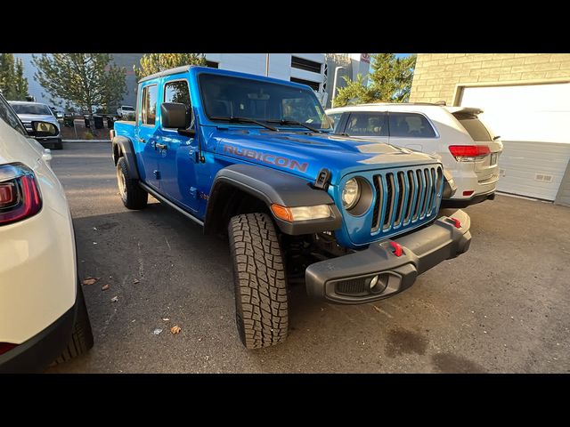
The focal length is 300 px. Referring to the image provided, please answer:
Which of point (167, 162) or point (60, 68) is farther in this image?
point (60, 68)

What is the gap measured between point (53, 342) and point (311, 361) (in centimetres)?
141

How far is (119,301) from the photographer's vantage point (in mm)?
2508

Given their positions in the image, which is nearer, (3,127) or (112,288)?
(3,127)

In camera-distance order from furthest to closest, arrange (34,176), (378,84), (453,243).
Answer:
(378,84) → (453,243) → (34,176)

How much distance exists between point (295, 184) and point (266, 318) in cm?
82

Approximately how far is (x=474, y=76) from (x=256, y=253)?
8.77 m

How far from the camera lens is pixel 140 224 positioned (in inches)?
167

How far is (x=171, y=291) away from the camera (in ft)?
8.84

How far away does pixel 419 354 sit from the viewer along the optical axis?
2109 mm

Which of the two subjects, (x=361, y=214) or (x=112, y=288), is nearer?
(x=361, y=214)

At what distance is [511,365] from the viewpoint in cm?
205

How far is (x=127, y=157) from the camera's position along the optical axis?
4301 mm

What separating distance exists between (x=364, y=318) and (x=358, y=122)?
4110mm

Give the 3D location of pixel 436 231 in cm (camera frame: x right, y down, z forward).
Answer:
(105, 13, 210)

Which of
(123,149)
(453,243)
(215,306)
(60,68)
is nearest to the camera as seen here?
(453,243)

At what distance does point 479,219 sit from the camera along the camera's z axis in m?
5.30

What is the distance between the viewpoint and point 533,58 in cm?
695

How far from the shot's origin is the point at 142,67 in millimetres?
15773

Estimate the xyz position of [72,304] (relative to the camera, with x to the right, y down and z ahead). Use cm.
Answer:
(-95, 41, 136)

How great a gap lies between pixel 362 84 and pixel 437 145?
11465 millimetres

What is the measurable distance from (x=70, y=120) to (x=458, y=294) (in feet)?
69.0

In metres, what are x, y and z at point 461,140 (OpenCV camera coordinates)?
(2.51, -1.04, 4.33)
